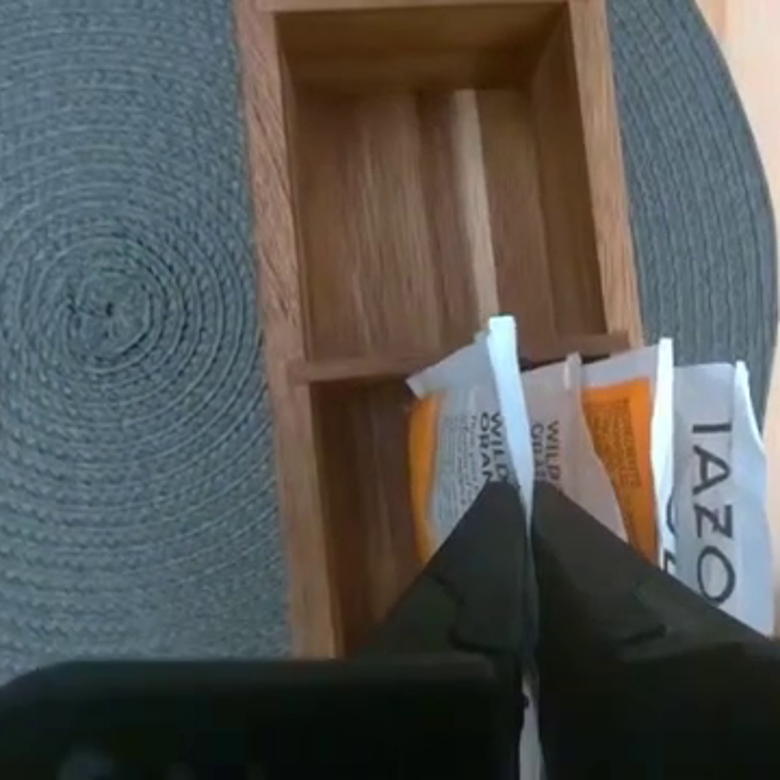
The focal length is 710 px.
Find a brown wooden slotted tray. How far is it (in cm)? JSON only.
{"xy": [443, 204], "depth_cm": 18.6}
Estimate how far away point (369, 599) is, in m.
0.180
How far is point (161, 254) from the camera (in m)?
0.185
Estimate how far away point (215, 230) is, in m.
0.187
